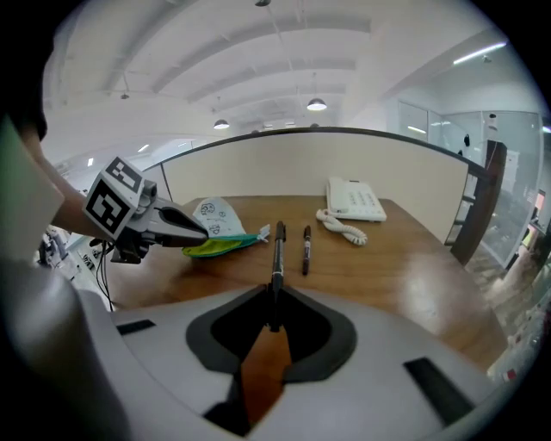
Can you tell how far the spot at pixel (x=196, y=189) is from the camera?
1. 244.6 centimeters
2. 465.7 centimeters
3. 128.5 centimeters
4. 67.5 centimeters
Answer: 4
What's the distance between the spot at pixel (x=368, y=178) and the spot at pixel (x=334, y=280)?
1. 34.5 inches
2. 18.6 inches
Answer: 2
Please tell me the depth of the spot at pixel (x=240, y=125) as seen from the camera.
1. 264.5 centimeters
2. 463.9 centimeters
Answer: 2
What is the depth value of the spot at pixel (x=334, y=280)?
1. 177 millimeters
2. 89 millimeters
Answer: 1
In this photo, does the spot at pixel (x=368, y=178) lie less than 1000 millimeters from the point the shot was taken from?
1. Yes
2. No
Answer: 1
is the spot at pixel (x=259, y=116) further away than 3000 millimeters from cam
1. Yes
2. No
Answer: 1
